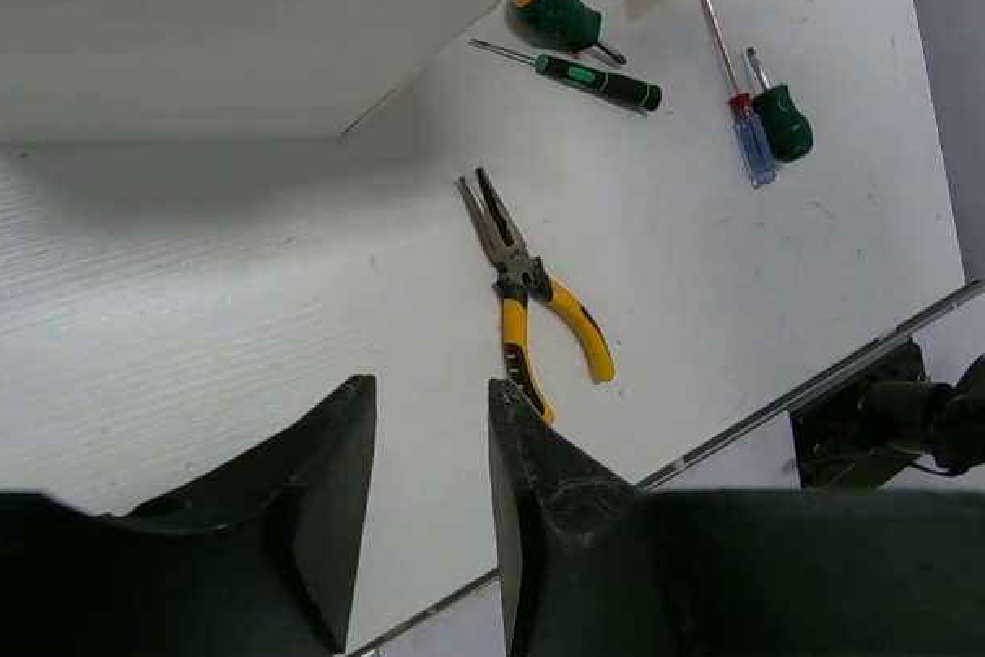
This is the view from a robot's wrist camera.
the green-handled screwdriver at [621, 90] horizontal offset from tool tip (inches): 4.7 to the right
the green-handled screwdriver at [621, 90] camera range (inches): 17.2
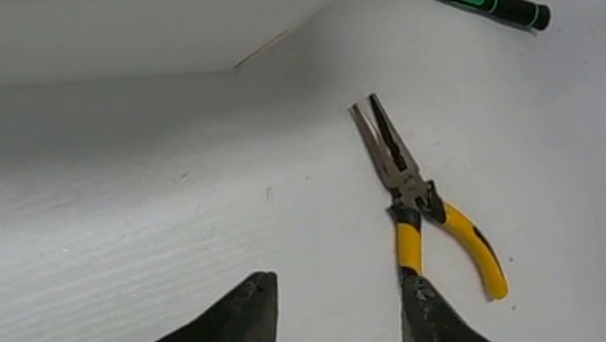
the green-handled screwdriver at [526, 15] horizontal offset from tool tip (inches): 4.7 to the right
the green-handled screwdriver at [526, 15] camera range (inches): 17.4
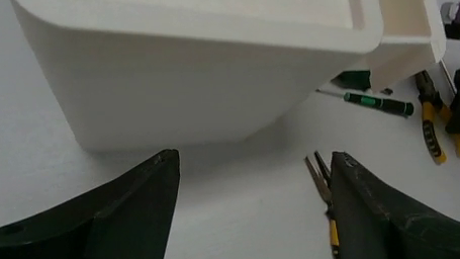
the green-handled screwdriver at [392, 106] horizontal offset from tool tip (inches): 6.7 to the right
the green-handled screwdriver at [392, 106] camera range (inches): 20.7
